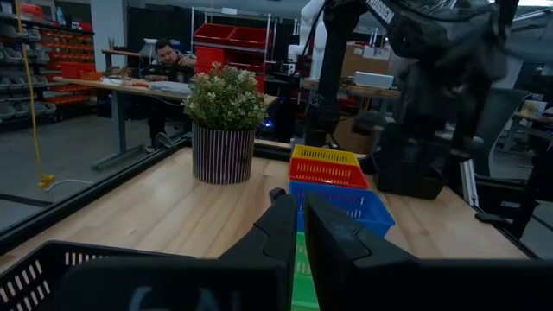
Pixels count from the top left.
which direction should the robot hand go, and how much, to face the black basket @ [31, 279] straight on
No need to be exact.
Left 25 cm / down 15 cm.
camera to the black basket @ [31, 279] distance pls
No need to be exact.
About 27 cm.
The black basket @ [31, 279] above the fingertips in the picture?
No.
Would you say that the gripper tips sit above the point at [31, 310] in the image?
Yes.
